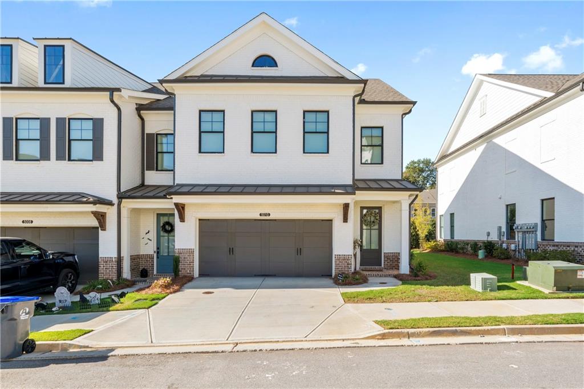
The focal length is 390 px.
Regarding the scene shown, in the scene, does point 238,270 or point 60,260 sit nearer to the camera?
point 60,260

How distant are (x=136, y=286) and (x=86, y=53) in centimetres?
921

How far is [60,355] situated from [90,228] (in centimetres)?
866

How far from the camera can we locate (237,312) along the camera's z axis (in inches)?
372

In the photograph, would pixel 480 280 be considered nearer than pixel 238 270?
Yes

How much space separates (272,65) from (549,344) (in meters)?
12.0

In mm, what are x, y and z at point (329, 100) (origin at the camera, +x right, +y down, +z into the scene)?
(1376, -3424, 14070)

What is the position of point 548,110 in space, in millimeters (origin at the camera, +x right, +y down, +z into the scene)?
(11707, -3833, 17672)

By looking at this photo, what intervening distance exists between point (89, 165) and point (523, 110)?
794 inches

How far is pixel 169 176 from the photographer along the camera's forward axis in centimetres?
1565

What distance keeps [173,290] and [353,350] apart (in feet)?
23.0

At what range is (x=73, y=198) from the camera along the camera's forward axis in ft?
43.5

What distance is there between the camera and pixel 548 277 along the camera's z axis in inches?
421

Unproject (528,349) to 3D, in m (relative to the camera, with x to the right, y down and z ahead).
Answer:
(4.06, 2.66, 6.64)

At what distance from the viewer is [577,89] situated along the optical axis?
51.2ft

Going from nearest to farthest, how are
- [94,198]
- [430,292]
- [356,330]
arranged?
[356,330], [430,292], [94,198]

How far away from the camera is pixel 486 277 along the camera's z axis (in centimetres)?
1082

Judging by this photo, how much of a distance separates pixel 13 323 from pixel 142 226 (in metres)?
8.54

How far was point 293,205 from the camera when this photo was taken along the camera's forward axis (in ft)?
45.8

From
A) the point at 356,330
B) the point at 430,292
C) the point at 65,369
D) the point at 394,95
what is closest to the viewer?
the point at 65,369

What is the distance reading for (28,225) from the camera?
45.8 feet

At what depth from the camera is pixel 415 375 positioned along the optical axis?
562cm

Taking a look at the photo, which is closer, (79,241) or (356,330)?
(356,330)
